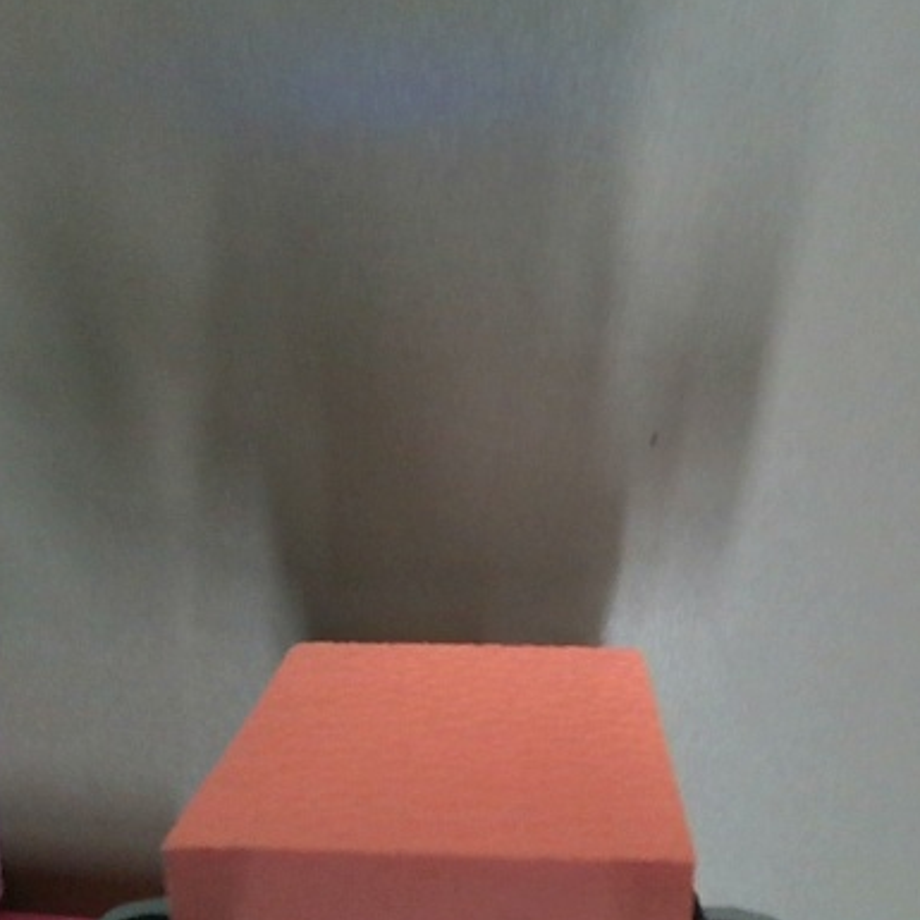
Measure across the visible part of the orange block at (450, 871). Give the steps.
True size ≈ 5.8 cm
Edge pixels: (166, 871), (691, 871)
Size in the image = 691 - 166 = 525 px
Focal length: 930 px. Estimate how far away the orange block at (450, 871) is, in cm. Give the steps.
Depth = focal length * true size / size in the image = 930 * 5.8 / 525 = 10.3 cm
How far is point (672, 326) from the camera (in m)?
0.17
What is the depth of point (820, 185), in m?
0.16
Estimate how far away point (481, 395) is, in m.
0.18
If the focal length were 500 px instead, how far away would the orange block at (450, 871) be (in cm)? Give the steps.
Depth = focal length * true size / size in the image = 500 * 5.8 / 525 = 5.5 cm
